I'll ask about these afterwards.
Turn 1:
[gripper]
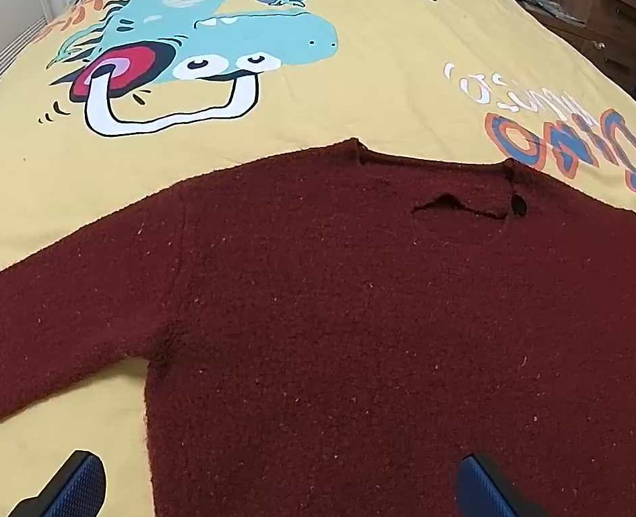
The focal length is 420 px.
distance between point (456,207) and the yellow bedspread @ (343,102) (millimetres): 215
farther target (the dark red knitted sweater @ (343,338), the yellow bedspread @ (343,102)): yellow bedspread
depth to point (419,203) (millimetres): 373
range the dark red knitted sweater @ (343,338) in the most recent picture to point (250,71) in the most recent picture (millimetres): 437
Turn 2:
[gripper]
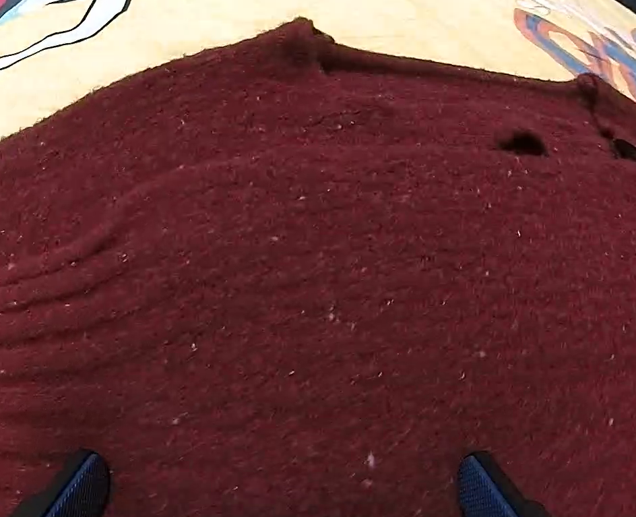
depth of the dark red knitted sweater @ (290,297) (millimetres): 108
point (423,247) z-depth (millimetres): 116
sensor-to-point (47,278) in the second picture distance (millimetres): 105
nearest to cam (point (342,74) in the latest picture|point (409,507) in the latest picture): point (409,507) in the latest picture
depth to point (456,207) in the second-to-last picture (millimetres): 377
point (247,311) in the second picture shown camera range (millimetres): 106
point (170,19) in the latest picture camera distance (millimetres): 211
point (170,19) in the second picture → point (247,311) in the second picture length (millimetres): 204
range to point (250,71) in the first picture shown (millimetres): 556
